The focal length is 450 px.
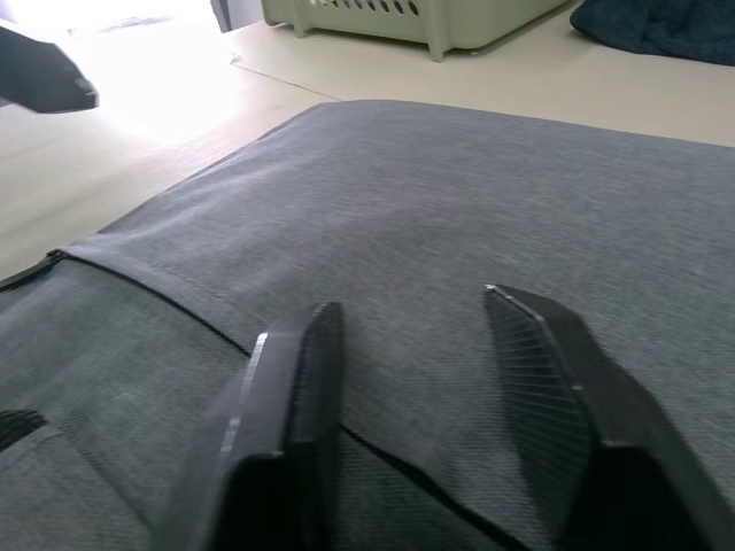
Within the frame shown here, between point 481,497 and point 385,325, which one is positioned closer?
point 481,497

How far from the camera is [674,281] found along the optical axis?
0.101 metres

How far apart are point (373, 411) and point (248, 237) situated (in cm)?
7.0

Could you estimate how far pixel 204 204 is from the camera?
0.158 m

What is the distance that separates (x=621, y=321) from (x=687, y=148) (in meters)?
0.092

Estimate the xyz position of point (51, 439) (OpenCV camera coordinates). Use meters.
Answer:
(-0.066, 0.034, 0.094)

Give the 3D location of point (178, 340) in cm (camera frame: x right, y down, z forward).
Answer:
(-4.5, 1.5, 10.7)

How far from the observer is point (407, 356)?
9.5 cm

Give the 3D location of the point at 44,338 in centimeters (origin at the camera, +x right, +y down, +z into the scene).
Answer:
(-8.6, 1.6, 11.8)

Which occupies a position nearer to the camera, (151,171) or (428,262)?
(428,262)

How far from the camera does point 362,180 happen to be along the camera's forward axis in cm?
15.3

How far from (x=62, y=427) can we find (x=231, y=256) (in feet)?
0.183

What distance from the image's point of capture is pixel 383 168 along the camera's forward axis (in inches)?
6.24

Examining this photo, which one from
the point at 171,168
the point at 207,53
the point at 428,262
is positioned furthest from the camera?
the point at 207,53

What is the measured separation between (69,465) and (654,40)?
43.3cm

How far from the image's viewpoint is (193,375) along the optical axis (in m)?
0.099

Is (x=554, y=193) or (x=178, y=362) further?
(x=554, y=193)

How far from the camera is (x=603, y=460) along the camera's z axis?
0.055 meters

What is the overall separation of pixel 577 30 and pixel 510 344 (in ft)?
1.385

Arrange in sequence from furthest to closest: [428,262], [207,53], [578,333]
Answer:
[207,53]
[428,262]
[578,333]

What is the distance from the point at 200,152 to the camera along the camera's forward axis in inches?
12.80

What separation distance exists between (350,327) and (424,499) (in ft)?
0.130

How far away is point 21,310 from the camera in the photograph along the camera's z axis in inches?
5.25
